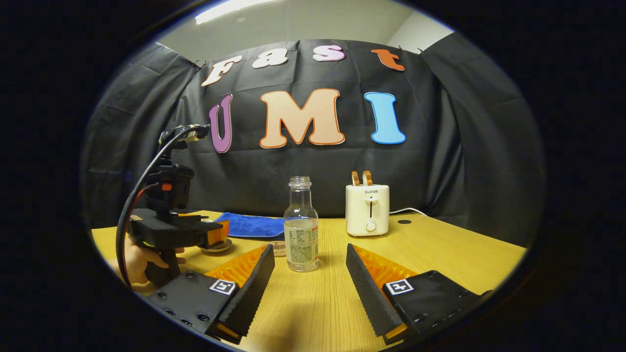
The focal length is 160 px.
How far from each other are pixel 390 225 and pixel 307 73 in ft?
2.950

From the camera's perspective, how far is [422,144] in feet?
1.980

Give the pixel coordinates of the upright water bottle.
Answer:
(301, 225)

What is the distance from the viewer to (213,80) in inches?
26.53

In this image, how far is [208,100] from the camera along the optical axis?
2.205ft

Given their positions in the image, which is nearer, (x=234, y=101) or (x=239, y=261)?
(x=239, y=261)

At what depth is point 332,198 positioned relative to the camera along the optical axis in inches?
26.20

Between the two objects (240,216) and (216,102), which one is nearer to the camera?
(240,216)

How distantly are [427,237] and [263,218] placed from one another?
1.885ft

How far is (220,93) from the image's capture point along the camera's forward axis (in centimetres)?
66.4

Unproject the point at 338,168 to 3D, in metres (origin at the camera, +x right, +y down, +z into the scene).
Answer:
(0.103, -0.052, 0.647)

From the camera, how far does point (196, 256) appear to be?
0.246 metres

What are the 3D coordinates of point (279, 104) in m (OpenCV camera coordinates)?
(-0.158, -0.387, 0.622)

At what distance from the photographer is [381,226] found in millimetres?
415

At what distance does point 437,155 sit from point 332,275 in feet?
2.521

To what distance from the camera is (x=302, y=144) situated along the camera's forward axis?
64.4cm

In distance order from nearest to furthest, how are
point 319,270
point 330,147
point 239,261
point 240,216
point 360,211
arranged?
point 239,261 < point 319,270 < point 360,211 < point 240,216 < point 330,147

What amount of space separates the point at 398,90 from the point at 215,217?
3.772ft
